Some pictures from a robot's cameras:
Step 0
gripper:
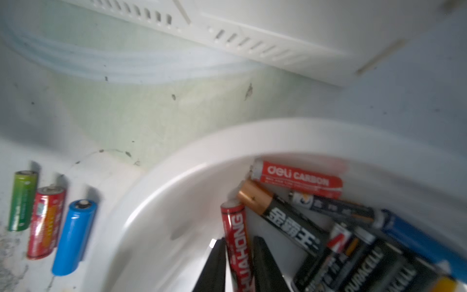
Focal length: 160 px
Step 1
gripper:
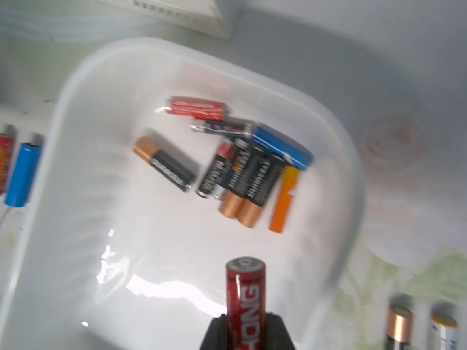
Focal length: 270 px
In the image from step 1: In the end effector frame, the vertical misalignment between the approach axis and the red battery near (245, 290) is 20 millimeters up.
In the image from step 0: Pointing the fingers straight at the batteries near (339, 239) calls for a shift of 53 millimeters to the right and 12 millimeters up.
